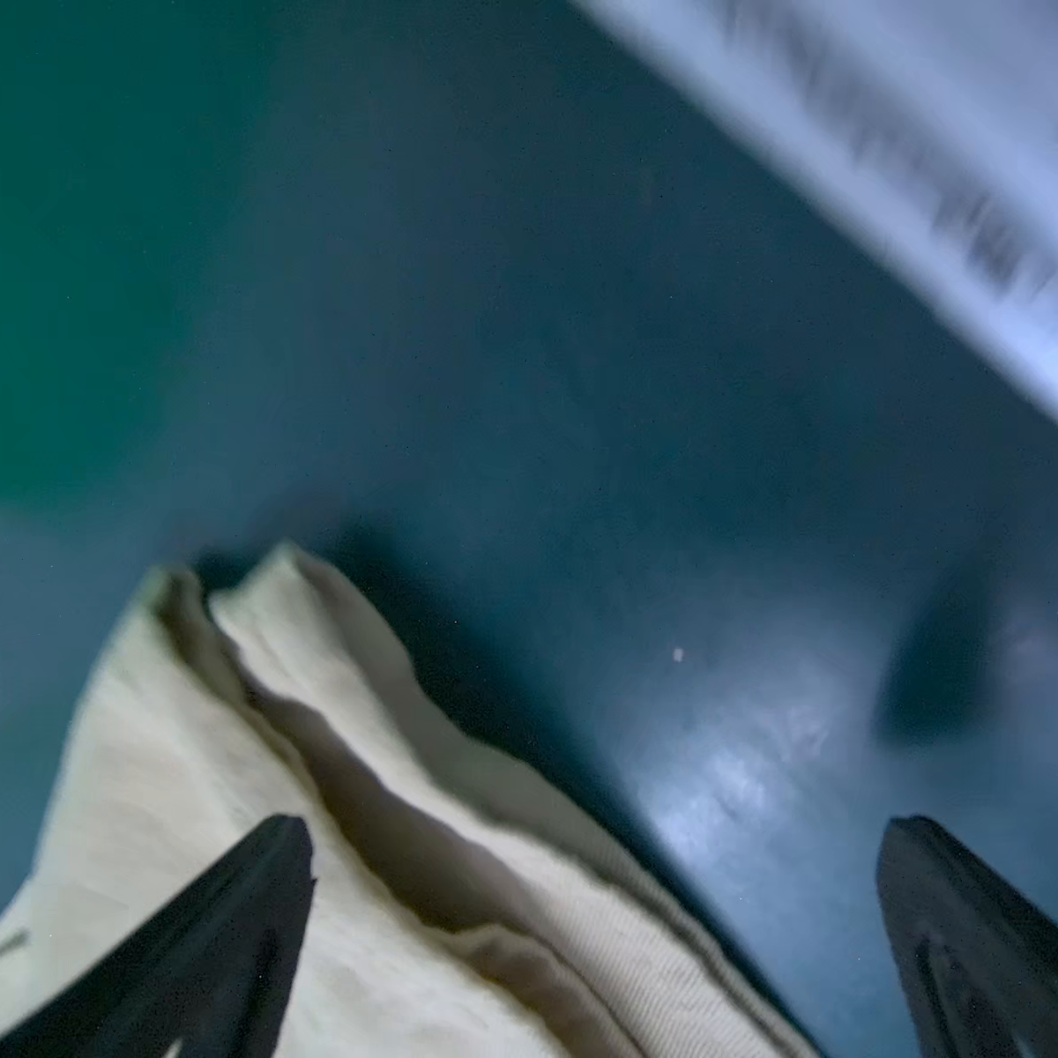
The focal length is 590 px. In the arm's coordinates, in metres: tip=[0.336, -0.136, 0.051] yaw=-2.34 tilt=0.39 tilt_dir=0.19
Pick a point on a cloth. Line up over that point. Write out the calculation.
Cloth: pixel (498, 935)
Going straight down, the gripper lands at: (627, 726)
Gap right in the picture: about -0.027 m
Gap up in the picture: about -0.050 m
Picture right, in the arm's axes = (cos(yaw), sin(yaw)) = (cos(-2.34), sin(-2.34)) = (-0.696, -0.718)
Picture up, in the arm's axes = (-sin(yaw), cos(yaw)) = (0.718, -0.696)
Move = gap right * picture right + gap up * picture up = -0.027 * (-0.696, -0.718) + (-0.050) * (0.718, -0.696) = (-0.017, 0.054) m
Target = tip + move = (0.336, -0.136) + (-0.017, 0.054) = (0.319, -0.082) m
Distance to move = sqrt((-0.017)^2 + 0.054^2) = 0.057 m
Lined up before the move (within 0.02 m)? 0.057 >= 0.02, so no
